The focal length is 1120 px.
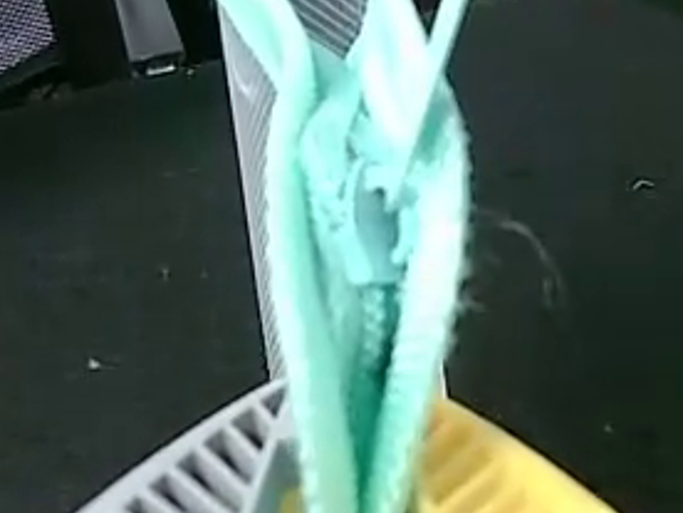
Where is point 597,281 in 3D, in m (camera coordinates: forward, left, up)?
(0.397, -0.091, -0.009)

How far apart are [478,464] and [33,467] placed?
10.93 inches

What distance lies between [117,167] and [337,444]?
373 millimetres

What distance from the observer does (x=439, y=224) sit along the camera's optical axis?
4.63 inches

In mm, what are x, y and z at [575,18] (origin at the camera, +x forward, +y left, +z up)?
(520, -110, 112)

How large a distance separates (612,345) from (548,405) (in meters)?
0.034

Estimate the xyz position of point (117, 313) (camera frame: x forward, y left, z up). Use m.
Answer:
(0.409, 0.080, -0.020)

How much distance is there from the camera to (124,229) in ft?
1.453

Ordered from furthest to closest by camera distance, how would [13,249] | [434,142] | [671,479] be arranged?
[13,249]
[671,479]
[434,142]

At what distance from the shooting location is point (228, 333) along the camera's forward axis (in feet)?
1.300

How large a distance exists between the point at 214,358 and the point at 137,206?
0.300ft

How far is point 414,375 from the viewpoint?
0.116 meters

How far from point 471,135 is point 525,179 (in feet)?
0.126

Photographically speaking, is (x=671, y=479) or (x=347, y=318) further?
(x=671, y=479)

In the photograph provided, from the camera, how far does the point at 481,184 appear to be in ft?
1.445

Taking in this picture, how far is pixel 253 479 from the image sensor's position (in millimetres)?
112

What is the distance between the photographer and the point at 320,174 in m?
0.125

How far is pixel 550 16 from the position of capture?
52.4cm

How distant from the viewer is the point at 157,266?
1.395 ft

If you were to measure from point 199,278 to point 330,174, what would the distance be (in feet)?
0.980

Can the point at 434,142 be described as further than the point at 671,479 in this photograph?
No

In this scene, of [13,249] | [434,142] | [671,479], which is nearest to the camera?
[434,142]
